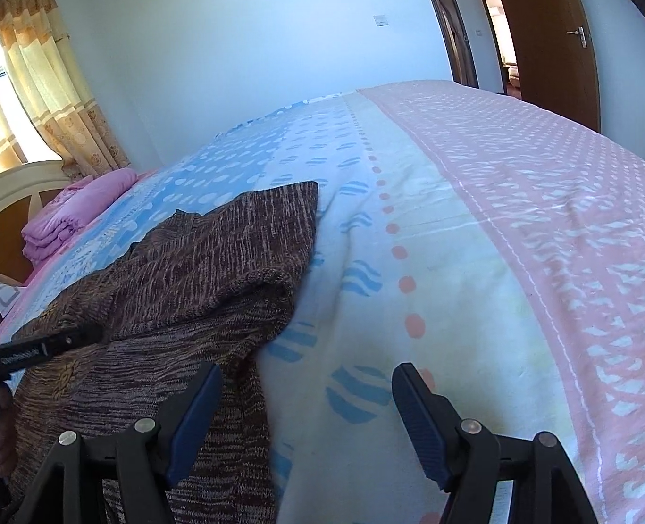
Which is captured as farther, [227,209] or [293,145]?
[293,145]

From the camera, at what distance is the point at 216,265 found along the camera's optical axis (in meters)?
0.228

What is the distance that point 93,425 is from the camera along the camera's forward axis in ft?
0.426

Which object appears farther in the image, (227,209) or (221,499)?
(227,209)

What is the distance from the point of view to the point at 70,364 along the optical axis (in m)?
0.203

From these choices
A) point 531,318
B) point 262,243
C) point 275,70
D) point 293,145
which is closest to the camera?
point 531,318

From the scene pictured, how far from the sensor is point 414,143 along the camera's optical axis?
1.181ft

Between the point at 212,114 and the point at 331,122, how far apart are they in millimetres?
1849

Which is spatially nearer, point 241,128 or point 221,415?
point 221,415

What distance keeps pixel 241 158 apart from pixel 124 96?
2.227 metres

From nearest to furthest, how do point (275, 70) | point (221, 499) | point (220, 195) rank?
point (221, 499) < point (220, 195) < point (275, 70)

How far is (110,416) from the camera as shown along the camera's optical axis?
0.442ft

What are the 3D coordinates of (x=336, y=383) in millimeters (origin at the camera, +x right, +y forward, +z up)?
(7, 126, -56)

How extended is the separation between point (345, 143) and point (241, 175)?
173mm

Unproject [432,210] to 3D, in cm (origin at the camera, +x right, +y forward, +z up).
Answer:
(8.9, 22.1, 4.3)

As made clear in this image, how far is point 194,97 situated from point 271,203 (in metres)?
2.248

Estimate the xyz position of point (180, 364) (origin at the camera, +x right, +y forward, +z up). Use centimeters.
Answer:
(-8.8, 15.6, -6.2)

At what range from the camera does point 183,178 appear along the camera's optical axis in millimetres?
653

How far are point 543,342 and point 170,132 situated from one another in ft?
8.599

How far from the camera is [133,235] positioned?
1.500 ft

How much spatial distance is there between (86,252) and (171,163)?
0.668 m

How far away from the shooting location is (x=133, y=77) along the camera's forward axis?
167.8cm

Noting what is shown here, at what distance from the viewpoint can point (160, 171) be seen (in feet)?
3.413
